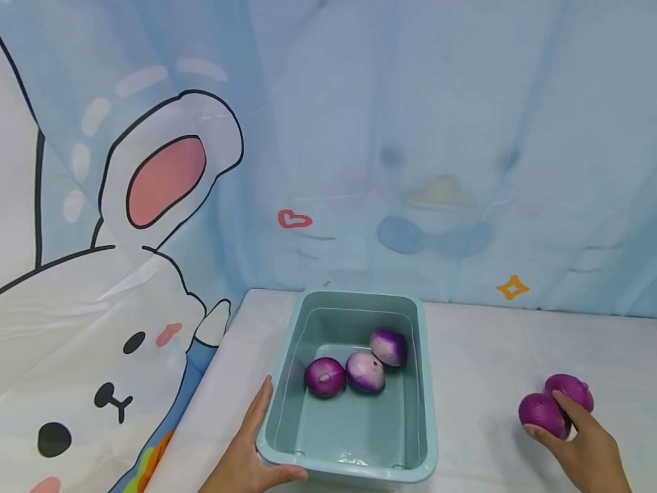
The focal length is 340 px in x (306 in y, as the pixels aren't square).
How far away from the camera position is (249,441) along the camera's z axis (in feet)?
1.366

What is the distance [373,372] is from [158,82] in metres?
0.612

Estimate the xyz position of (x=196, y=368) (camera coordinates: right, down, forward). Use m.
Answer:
(-0.266, 0.272, 0.677)

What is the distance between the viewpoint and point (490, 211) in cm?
58.4

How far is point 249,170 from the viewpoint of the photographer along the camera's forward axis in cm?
60.6

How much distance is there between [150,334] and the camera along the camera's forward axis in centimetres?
54.1

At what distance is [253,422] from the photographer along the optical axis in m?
0.433

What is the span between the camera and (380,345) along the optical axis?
624 mm

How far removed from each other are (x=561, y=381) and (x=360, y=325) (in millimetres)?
369

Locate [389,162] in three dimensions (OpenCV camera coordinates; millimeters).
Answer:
(103, -159, 570)

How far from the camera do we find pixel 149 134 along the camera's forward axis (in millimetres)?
478

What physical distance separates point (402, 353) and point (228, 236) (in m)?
0.447

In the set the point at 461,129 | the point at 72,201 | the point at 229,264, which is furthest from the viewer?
the point at 229,264

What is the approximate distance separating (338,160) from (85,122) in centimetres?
35.2

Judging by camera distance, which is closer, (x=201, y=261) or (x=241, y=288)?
(x=201, y=261)

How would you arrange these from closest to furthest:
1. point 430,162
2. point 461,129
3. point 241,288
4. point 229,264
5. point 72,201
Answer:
point 72,201, point 461,129, point 430,162, point 229,264, point 241,288

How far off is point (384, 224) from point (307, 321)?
261 mm

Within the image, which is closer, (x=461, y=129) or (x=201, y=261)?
(x=461, y=129)

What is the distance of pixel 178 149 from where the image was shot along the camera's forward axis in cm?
52.0

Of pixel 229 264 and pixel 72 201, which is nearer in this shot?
pixel 72 201

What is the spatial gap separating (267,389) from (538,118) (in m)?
0.562

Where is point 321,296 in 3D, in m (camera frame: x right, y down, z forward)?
(-0.013, 0.105, 0.637)

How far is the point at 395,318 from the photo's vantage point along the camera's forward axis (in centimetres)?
68.9
